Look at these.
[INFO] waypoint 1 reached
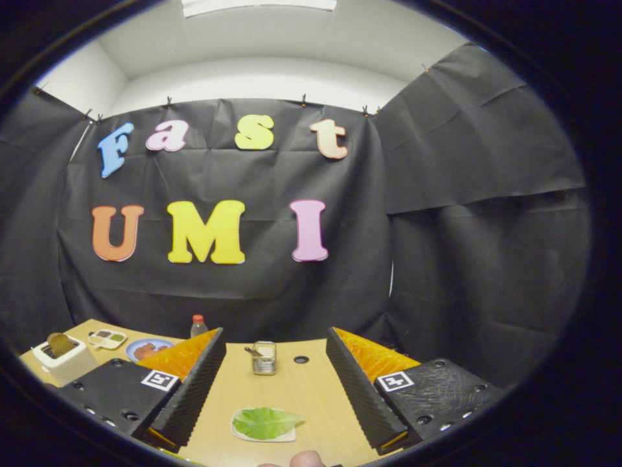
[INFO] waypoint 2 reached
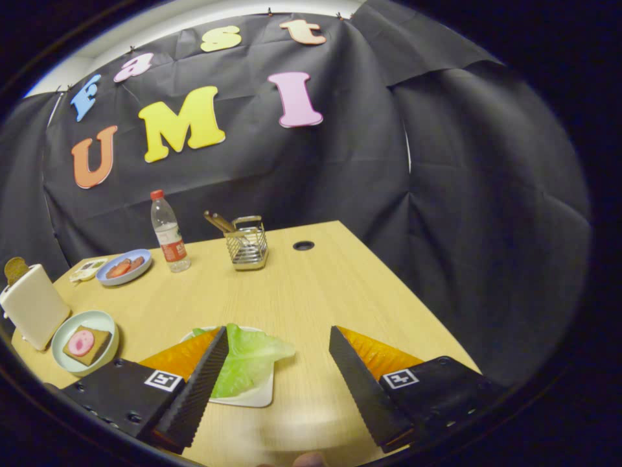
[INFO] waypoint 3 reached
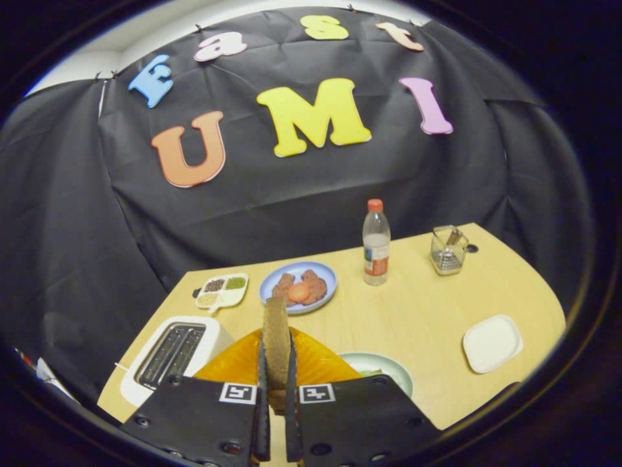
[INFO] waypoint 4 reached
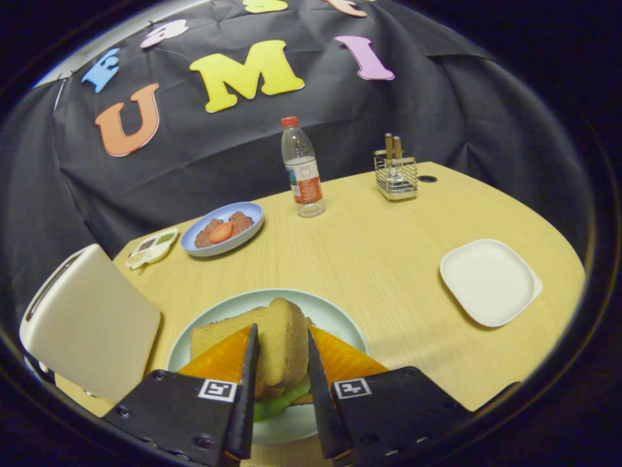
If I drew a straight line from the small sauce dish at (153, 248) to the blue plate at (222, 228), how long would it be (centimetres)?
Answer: Approximately 23.0 centimeters.
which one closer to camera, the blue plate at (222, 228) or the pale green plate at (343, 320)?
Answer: The pale green plate is nearer the lens.
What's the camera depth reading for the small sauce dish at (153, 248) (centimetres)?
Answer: I'd estimate 44.0 centimeters.
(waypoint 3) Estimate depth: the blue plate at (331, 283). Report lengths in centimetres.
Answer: The depth is 53.4 centimeters.
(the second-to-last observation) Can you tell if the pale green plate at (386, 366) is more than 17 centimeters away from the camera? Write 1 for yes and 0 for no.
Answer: 1
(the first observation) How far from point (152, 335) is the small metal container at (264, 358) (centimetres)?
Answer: Approximately 54.5 centimeters.
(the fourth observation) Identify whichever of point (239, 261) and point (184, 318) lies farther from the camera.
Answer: That would be point (239, 261).
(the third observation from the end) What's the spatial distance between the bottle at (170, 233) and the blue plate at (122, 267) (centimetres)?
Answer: My estimate is 24.9 centimeters.
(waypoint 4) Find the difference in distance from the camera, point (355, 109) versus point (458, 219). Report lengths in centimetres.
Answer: Point (355, 109) is farther by 31.2 centimeters.
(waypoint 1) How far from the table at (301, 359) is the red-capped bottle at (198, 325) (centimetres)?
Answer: It's about 39.1 centimeters.
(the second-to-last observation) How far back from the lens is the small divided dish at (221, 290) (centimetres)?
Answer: Somewhere near 57.0 centimeters.
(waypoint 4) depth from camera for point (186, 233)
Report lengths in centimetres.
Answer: 45.2 centimeters from the camera.
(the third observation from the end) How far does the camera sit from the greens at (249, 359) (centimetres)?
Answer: Its depth is about 18.0 centimeters.
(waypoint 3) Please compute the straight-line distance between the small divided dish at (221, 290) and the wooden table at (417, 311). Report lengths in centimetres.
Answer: I'd say 54.1 centimeters.
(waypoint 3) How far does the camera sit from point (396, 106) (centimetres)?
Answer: I'd estimate 60.7 centimeters.
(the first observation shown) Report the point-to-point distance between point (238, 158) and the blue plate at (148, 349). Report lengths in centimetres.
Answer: It's about 103.5 centimeters.
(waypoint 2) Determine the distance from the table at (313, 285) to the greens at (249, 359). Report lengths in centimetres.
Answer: Around 20.6 centimeters.
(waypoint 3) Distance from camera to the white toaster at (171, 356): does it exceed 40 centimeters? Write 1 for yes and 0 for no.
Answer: 0
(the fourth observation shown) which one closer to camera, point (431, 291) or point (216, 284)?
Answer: Point (431, 291) sits closer.
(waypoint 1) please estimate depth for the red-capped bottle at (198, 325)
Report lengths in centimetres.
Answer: Its depth is about 49.8 centimeters.
